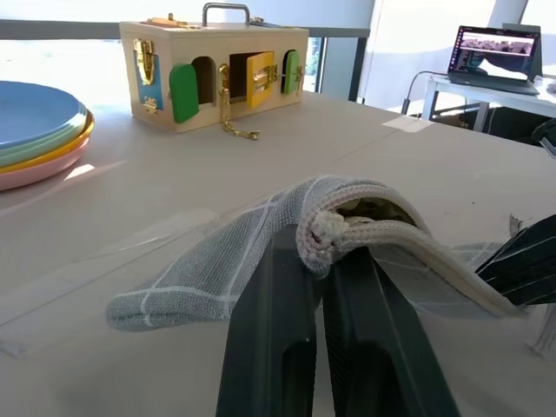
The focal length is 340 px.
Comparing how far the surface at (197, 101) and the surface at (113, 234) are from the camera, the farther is the surface at (197, 101).
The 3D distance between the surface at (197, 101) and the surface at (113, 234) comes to 264 millimetres.
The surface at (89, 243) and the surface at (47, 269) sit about 35 millimetres from each other.
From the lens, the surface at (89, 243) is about 262 millimetres away.
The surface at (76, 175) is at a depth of 358 millimetres.
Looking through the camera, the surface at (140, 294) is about 124 millimetres away.
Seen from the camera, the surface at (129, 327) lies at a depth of 132 millimetres.
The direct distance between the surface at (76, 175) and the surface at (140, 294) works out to 292 millimetres.
